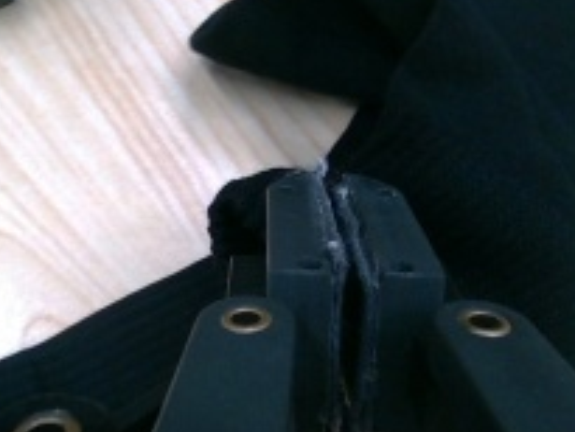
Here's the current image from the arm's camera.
[INFO] closer to viewer pixel (408, 23) vs the black ribbed fabric sock @ (514, 91): The black ribbed fabric sock @ (514, 91)
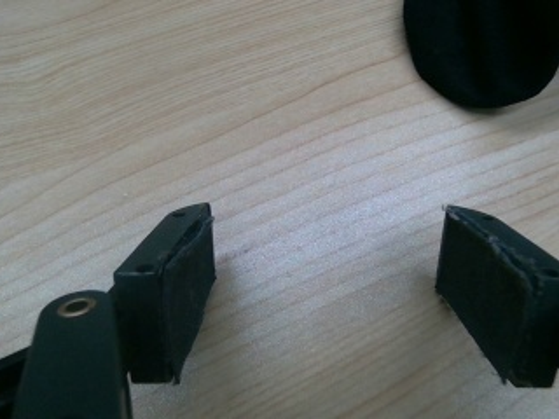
[INFO] closer to viewer the sock @ (488, 48) vs pixel (161, 206): Pixel (161, 206)
